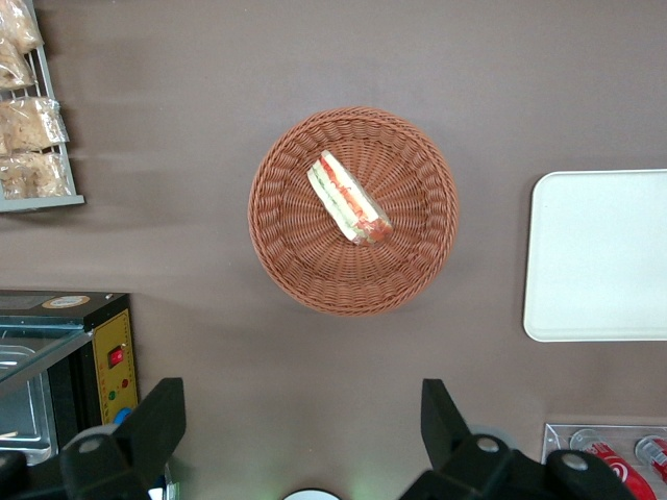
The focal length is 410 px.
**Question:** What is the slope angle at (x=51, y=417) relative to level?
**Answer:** 4 deg

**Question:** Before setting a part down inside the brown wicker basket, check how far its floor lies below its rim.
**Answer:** 4.8 centimetres

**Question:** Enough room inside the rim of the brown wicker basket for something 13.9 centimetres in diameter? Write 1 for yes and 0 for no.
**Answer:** 1

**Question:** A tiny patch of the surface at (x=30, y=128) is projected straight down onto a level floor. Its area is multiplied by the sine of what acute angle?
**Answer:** 80 deg

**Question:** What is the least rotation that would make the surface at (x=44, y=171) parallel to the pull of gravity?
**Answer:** 80 deg

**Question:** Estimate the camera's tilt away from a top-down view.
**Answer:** 11 deg

